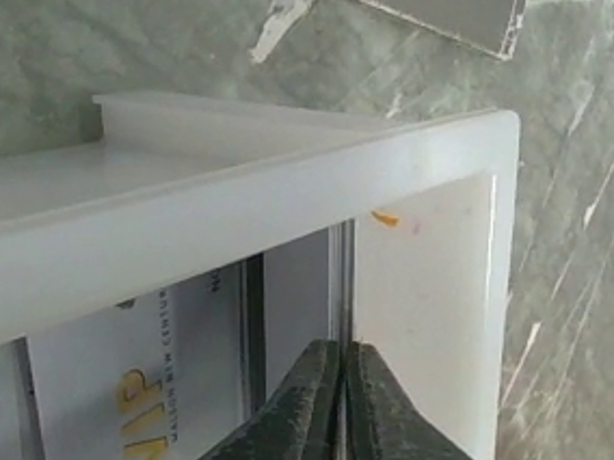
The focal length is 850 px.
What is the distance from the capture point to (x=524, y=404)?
0.399 meters

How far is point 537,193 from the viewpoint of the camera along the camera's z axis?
366mm

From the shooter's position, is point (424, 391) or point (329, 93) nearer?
point (424, 391)

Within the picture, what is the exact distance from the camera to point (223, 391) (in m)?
0.185

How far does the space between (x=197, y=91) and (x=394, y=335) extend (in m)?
0.074

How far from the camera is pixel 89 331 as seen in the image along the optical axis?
15.8 centimetres

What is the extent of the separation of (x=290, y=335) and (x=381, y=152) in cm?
5.1

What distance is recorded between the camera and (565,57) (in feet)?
1.193

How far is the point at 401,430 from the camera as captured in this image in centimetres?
9.9

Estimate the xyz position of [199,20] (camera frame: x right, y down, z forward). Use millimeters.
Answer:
(-25, -48, 199)

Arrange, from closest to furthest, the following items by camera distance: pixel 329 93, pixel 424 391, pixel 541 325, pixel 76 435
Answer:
pixel 76 435, pixel 424 391, pixel 329 93, pixel 541 325

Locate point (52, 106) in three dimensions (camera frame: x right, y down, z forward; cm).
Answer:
(-5.1, -2.5, 17.3)

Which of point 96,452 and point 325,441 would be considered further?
point 96,452

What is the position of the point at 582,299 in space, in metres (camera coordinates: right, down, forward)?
(0.144, 0.036, 0.436)

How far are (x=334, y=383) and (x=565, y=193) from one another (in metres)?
0.294

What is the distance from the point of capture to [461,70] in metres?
0.297

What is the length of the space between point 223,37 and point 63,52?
45mm

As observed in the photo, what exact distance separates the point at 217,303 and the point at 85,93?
0.168ft

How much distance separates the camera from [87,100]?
0.179 meters

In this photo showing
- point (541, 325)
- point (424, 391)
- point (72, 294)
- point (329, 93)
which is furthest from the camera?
point (541, 325)

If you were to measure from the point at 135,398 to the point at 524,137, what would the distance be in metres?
0.228

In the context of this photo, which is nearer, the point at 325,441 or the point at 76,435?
the point at 325,441

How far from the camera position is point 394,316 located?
18.3 centimetres
